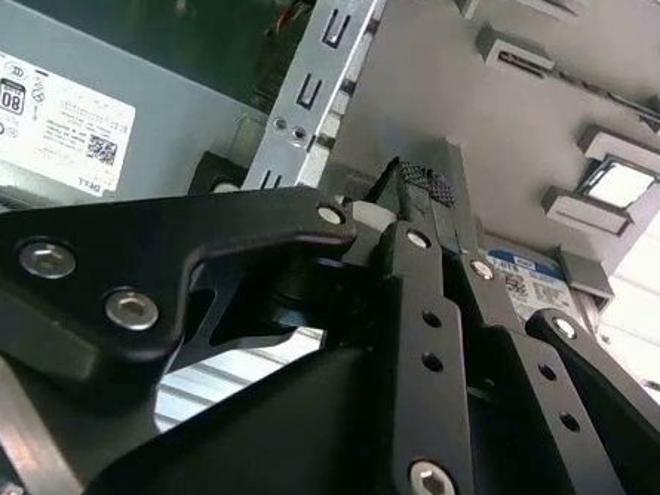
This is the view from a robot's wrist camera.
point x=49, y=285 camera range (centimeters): 7.4
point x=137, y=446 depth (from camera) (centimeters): 6.7
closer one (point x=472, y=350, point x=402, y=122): point x=472, y=350
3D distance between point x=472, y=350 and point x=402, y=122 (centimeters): 27.1
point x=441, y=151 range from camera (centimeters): 36.4
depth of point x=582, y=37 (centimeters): 32.0
